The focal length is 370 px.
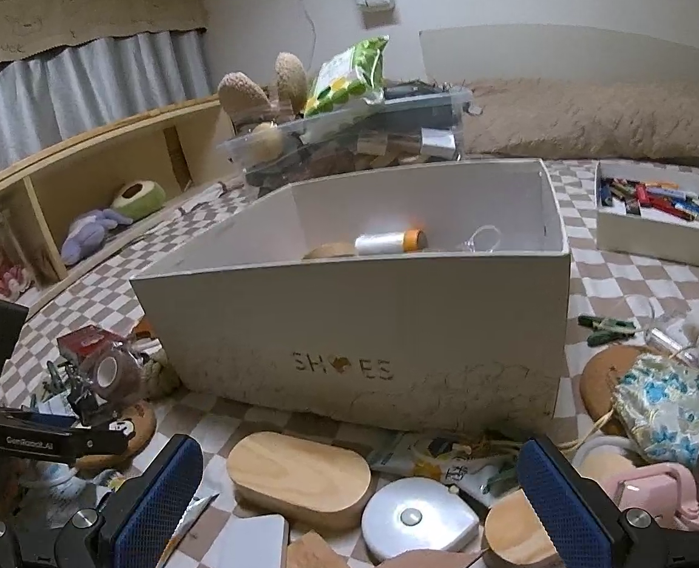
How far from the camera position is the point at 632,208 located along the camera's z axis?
0.445 metres

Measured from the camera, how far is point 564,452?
6.53 inches

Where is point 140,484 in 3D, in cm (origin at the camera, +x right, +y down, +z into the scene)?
(-5.4, 4.9, 7.4)

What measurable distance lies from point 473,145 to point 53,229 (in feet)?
3.760

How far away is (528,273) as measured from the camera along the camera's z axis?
0.469ft

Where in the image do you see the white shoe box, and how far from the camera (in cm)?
(418, 325), 17.7 cm

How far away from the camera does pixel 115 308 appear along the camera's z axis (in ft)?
1.676

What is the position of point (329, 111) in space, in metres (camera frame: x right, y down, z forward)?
(-0.029, -0.235, 0.471)

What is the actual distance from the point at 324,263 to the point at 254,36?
4.967 ft

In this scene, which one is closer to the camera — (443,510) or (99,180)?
(443,510)

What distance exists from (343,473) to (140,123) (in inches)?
38.34

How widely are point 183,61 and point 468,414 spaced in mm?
1636

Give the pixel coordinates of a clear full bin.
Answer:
[359,148]

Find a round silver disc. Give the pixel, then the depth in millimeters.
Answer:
(417,519), 157 millimeters

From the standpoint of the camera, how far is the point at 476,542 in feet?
0.472

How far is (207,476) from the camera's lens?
21.7 centimetres

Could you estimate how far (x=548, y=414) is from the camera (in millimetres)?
168

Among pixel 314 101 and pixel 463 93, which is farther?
pixel 314 101

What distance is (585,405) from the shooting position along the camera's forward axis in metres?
0.199

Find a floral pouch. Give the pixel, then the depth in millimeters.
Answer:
[680,405], 142 millimeters

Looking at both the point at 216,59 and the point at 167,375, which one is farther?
the point at 216,59
